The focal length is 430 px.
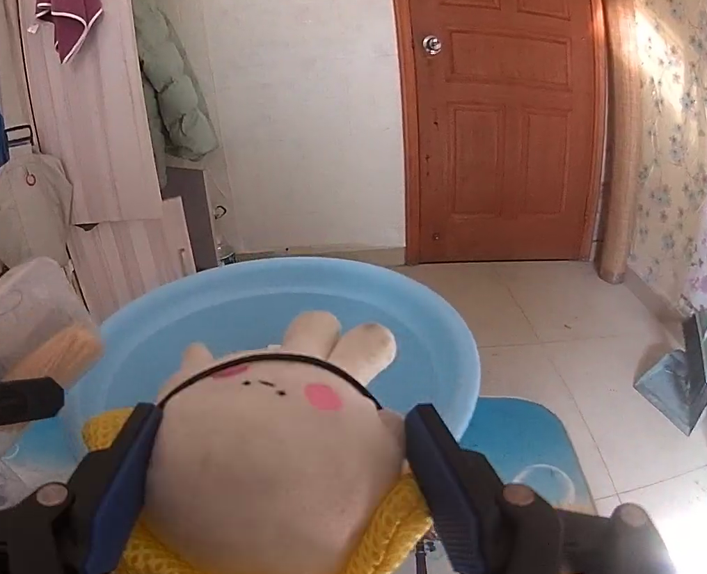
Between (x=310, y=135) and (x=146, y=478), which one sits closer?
(x=146, y=478)

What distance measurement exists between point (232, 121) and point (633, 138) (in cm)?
159.6

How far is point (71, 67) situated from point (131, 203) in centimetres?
37.6

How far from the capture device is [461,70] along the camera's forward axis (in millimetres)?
1423

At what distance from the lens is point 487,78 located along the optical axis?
1.438m

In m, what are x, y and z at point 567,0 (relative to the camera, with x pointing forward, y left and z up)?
(1.256, -0.902, 1.116)

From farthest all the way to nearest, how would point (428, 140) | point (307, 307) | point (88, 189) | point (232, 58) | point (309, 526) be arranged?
point (428, 140) → point (232, 58) → point (88, 189) → point (307, 307) → point (309, 526)

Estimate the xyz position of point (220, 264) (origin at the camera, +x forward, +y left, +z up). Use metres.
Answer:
(1.574, 0.506, 0.089)

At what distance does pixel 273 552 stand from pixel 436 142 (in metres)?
1.638

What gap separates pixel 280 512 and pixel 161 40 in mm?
1394

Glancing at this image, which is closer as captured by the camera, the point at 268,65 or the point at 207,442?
the point at 207,442

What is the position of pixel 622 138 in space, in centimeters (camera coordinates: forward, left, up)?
(140.3, -111.0, 59.0)

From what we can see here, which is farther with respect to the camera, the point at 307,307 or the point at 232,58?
the point at 232,58

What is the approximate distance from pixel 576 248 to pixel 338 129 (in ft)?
3.858

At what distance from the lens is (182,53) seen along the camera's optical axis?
1.179 meters

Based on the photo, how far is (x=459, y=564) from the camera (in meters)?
0.071

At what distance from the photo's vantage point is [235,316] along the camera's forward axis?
34.9 centimetres

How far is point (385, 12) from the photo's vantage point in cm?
132.1

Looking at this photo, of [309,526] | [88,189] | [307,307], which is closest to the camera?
[309,526]

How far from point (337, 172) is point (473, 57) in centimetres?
70.7

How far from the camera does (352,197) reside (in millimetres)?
1666

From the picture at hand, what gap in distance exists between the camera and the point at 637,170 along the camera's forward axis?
1.408 meters

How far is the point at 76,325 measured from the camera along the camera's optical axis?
6.38 inches
